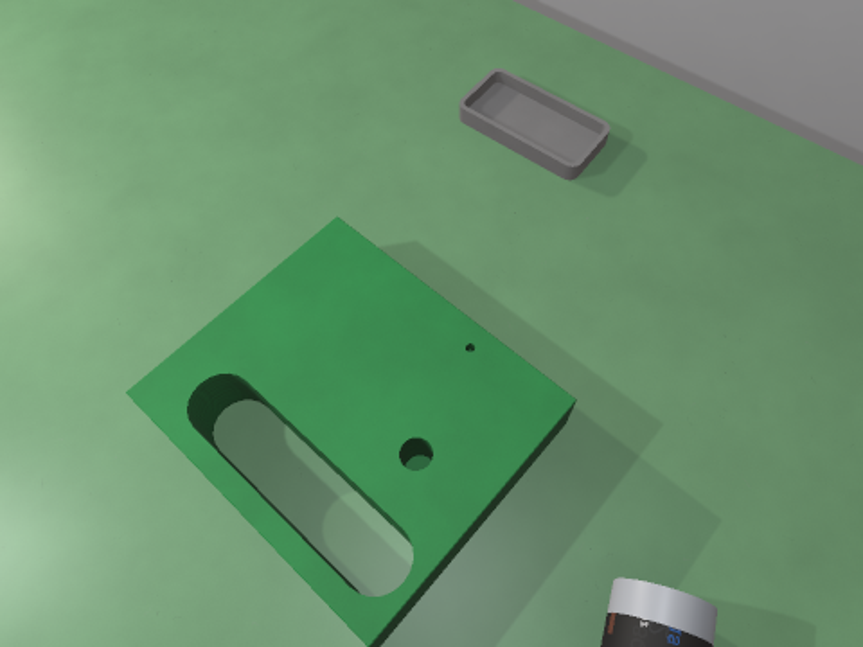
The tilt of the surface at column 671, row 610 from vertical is 85°.
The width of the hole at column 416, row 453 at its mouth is 1.7 cm.
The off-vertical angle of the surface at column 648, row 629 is 65°.
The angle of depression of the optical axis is 62°.
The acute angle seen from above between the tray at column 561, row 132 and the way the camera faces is 47°.
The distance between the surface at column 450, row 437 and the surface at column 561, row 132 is 25.1 cm.
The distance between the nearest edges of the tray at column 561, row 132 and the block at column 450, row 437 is 13.5 cm.
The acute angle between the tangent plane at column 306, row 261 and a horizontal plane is 0°.
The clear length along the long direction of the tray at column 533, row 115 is 9.4 cm.
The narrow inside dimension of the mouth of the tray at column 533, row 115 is 4.4 cm.
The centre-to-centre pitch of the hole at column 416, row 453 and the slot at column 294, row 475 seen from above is 5.9 cm.
